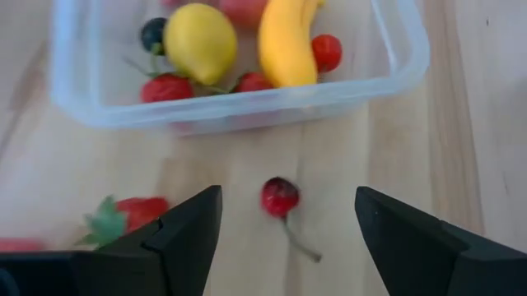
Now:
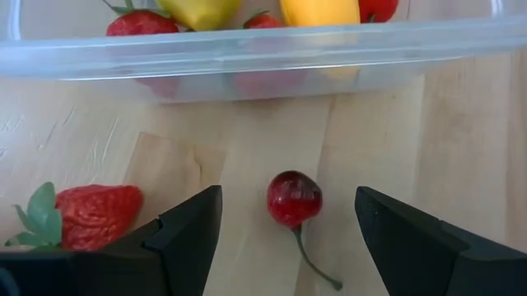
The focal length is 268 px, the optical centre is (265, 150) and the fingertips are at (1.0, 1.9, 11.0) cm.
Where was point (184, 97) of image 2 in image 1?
[199, 130]
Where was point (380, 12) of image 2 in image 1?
[330, 63]
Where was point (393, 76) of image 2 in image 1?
[343, 107]
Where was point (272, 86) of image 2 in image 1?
[259, 120]
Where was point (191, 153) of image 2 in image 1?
[203, 170]
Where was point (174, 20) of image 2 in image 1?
[188, 77]
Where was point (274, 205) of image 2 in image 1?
[266, 203]
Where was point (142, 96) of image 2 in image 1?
[168, 132]
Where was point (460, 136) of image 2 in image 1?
[395, 144]
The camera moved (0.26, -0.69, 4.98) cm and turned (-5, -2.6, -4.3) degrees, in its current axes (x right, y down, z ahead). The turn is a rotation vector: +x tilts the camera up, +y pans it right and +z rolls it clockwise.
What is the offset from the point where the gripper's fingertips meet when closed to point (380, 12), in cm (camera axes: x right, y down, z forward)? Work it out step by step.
Match in image 1: (330, 63)
Lens distortion: small
Without the rotation = (330, 63) rotated by (5, 2.6, 4.3) degrees = (353, 41)
Parallax in y = 41 - 12 = 29 px
Pixels from centre = 41 - 150 = -109 px
Depth = (focal length · move down - pixels from centre · move ahead) / parallax = (268 · (-0.69) - (-109) · 4.98) / 29 = (-184.92 - (-542.82)) / 29 = 357.9 / 29 = 12.3 cm
Right of the camera = (x - centre x) · depth / focal length = (380 - 265) · 12.3 / 268 = 5.3 cm
Down from the camera = (y - centre y) · depth / focal length = (12 - 150) · 12.3 / 268 = -6.3 cm
From the fingertips = (right, down, depth) - fingertips = (5.3, -6.3, 12.3) - (1.0, 1.9, 11.0) = (4.3, -8.2, 1.3) cm
Is that point where the fingertips would close? no
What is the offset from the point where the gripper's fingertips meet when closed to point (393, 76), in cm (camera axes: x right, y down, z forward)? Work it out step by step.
Match in image 1: (343, 107)
Lens distortion: small
Without the rotation = (343, 107) rotated by (5, 2.6, 4.3) degrees = (362, 88)
Parallax in x = 362 - 393 = -31 px
Pixels from centre = 362 - 265 = 97 px
Depth = (focal length · move right - pixels from centre · move ahead) / parallax = (268 · 0.26 - 97 · 4.98) / (-31) = (69.68 - 483.06) / (-31) = -413.38 / (-31) = 13.3 cm
Right of the camera = (x - centre x) · depth / focal length = (393 - 265) · 13.3 / 268 = 6.4 cm
Down from the camera = (y - centre y) · depth / focal length = (76 - 150) · 13.3 / 268 = -3.7 cm
From the fingertips = (right, down, depth) - fingertips = (6.4, -3.7, 13.3) - (1.0, 1.9, 11.0) = (5.4, -5.6, 2.3) cm
Is that point where the fingertips would close? no
